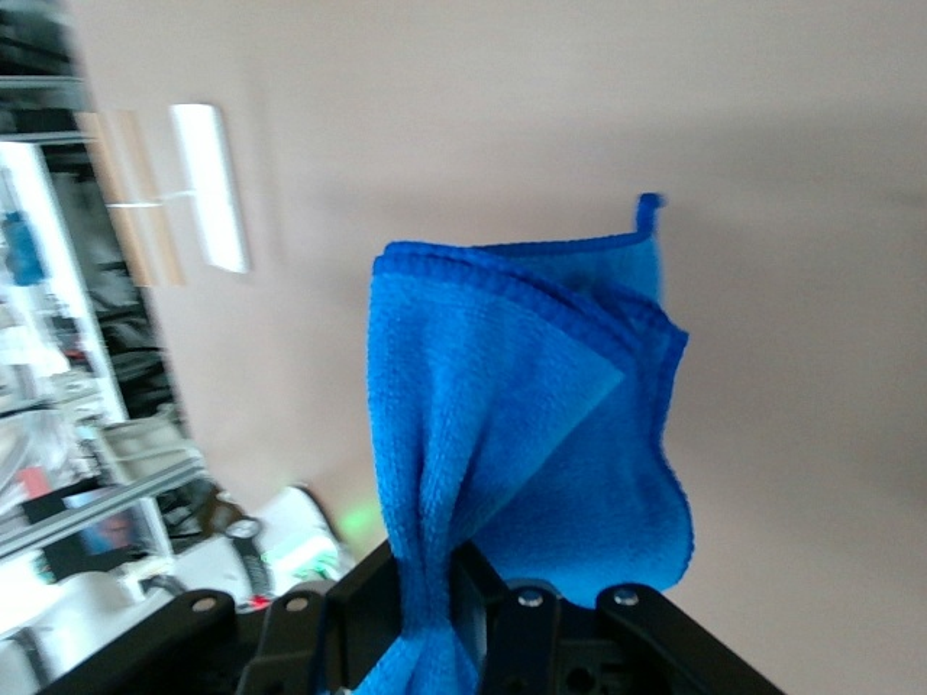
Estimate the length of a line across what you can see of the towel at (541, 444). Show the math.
Real size: about 7.5 cm
Endpoints: (372, 444), (662, 444)
Size in the image = 662 - 372 = 290 px
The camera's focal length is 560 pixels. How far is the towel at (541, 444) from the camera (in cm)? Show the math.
Depth = focal length * real size / size in the image = 560 * 7.5 / 290 = 14.5 cm
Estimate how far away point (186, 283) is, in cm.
107.2
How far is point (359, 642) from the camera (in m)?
0.10
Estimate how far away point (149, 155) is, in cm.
100.9
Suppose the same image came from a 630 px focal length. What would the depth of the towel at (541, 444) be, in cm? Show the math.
Depth = focal length * real size / size in the image = 630 * 7.5 / 290 = 16.3 cm
